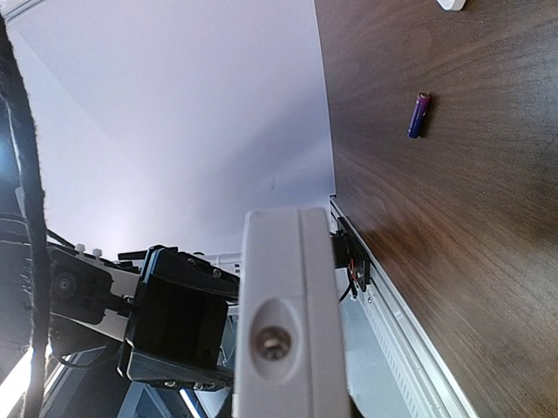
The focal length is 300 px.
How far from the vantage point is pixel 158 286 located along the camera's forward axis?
179 mm

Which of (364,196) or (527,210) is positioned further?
(364,196)

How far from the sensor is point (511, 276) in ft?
0.442

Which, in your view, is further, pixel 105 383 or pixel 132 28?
pixel 105 383

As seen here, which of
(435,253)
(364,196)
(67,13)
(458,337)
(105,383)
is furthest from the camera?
(105,383)

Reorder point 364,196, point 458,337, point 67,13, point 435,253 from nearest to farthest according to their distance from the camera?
1. point 458,337
2. point 435,253
3. point 364,196
4. point 67,13

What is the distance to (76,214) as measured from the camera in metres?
0.732

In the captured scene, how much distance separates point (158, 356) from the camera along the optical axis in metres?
0.148

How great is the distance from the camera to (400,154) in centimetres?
28.4

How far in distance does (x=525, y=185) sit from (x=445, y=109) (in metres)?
0.091

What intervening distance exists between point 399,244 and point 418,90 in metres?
0.173

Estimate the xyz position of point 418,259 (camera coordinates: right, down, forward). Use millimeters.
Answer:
(135, 53, 272)

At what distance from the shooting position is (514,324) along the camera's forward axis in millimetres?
129

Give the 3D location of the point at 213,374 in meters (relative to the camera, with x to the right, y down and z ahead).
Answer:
(-0.038, 0.091, 0.141)

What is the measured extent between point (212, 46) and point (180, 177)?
32.8 centimetres

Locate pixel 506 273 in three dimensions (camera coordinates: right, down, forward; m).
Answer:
(0.134, 0.040, 0.139)

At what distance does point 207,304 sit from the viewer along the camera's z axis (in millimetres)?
202

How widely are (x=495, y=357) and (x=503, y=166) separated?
12.5 centimetres

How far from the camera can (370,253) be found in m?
0.442

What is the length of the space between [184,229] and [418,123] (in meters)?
0.658

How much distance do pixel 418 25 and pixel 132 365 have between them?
12.43 inches

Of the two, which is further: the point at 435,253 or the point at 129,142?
the point at 129,142

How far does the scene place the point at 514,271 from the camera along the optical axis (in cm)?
13.2
